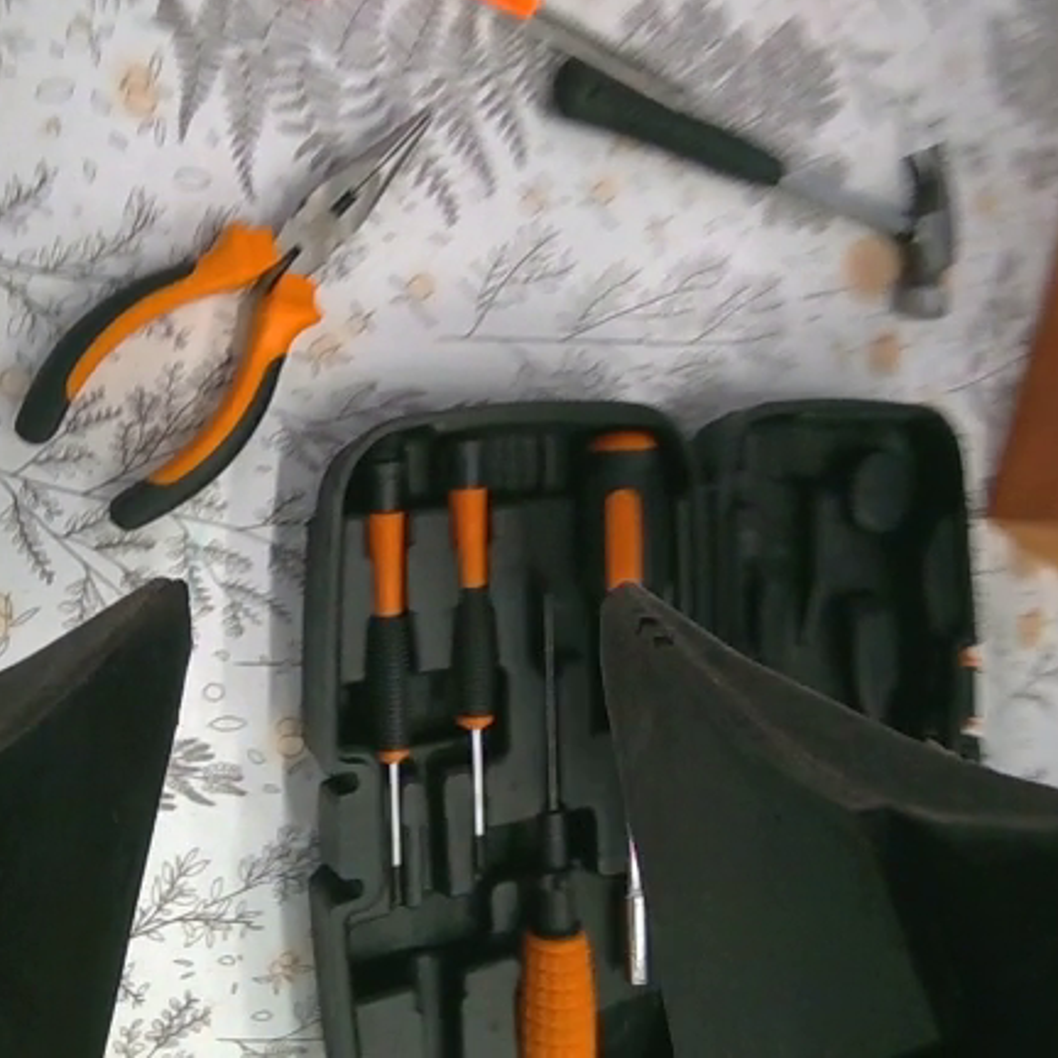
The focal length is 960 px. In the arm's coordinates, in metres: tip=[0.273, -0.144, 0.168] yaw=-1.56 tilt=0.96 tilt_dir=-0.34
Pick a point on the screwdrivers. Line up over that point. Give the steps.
Screwdrivers: at (471, 593)
Going straight down, the gripper lands at: (171, 544)
Error right in the picture ≈ 0.089 m
Error up in the picture ≈ -0.017 m
Picture right, in the arm's axes = (cos(yaw), sin(yaw)) = (cos(-1.56), sin(-1.56)) = (0.011, -1.000)
Picture up, in the arm's axes = (-sin(yaw), cos(yaw)) = (1.000, 0.011)
Move = error right · picture right + error up · picture up = 0.089 · (0.011, -1.000) + (-0.017) · (1.000, 0.011) = (-0.016, -0.089) m
Target = tip + move = (0.273, -0.144) + (-0.016, -0.089) = (0.257, -0.233) m
Length of the move = √((-0.016)² + (-0.089)²) = 0.090 m
Already lined up (within 0.02 m)? 0.090 ≥ 0.02, so no
